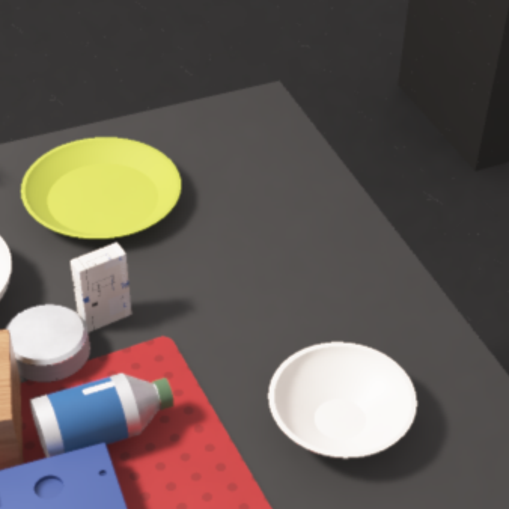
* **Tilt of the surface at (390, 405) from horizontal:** 36°
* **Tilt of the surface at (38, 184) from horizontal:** 38°
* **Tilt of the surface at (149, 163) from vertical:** 53°
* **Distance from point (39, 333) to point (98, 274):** 8.5 cm
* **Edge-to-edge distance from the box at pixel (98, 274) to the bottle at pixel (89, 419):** 10.7 cm
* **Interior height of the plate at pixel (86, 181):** 1.9 cm
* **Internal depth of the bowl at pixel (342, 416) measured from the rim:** 3.5 cm
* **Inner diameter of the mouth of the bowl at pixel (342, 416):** 13.8 cm
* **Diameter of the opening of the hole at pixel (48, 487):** 2.7 cm
